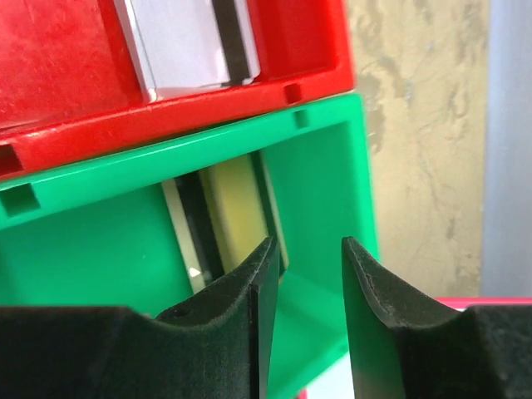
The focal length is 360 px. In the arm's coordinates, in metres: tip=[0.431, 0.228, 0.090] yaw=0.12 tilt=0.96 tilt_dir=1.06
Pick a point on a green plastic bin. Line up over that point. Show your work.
Green plastic bin: at (65, 241)
Spot straight below the gripper: (233, 217)
Error right in the image ≈ -0.078 m
Error up in the image ≈ -0.002 m
Image right, in the arm's axes = (cos(yaw), sin(yaw)) = (cos(0.12), sin(0.12)) = (0.993, 0.120)
Image up, in the arm's axes = (-sin(yaw), cos(yaw)) = (-0.120, 0.993)
Move = error right × image right + error up × image up = -0.078 × (0.993, 0.120) + (-0.002) × (-0.120, 0.993) = (-0.077, -0.011) m
Goal = tip + move = (0.431, 0.228) + (-0.077, -0.011) = (0.354, 0.217) m
Distance to move = √((-0.077)² + (-0.011)²) = 0.078 m
Lined up to begin with (within 0.02 m)? 0.078 ≥ 0.02, so no
